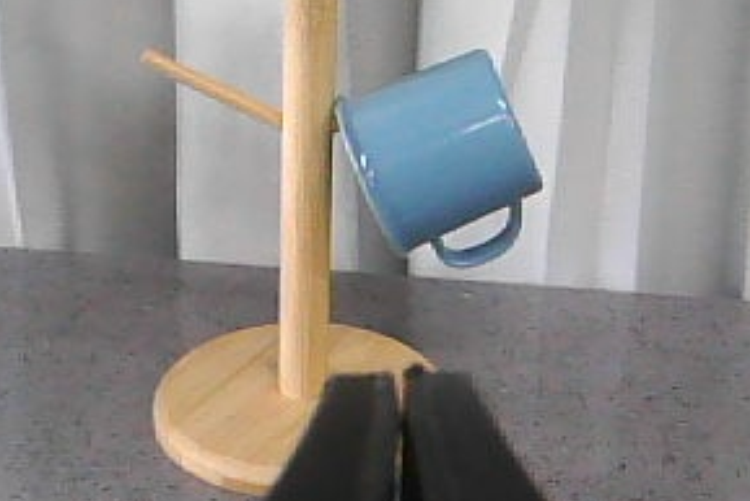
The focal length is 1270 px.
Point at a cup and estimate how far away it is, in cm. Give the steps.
Pixel: (434, 141)
Edge pixels: (368, 198), (523, 138)
Size in pixels = √((523 − 368)² + (198 − 138)²) = 166 px
Physical size ≈ 6.6 cm
Depth = focal length × physical size ÷ size in pixels = 1270 × 6.6 ÷ 166 = 50.5 cm
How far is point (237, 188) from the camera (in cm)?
72.6
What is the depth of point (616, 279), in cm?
69.4
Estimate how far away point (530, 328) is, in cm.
64.8
